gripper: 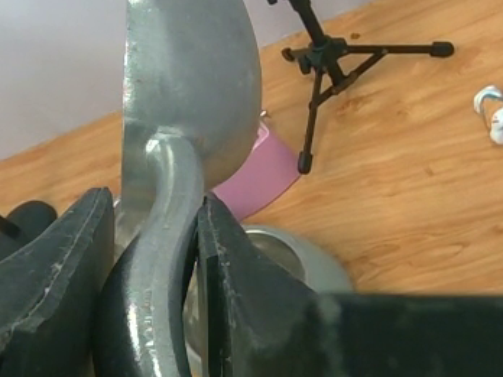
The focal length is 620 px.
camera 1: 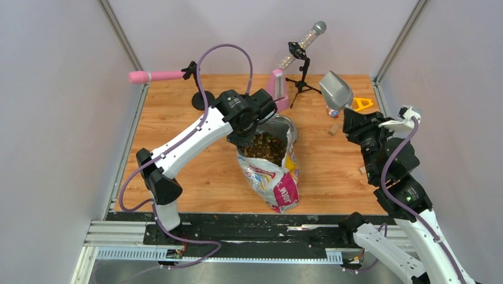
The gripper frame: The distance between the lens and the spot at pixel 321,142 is 66.0 cm.
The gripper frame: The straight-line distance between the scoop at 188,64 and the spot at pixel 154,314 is 7.5 cm.
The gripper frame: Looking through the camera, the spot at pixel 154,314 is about 10.7 cm away.
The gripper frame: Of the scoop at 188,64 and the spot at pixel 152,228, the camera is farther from the scoop at 188,64.
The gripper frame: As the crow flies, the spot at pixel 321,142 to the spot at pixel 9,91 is 45.3 cm.
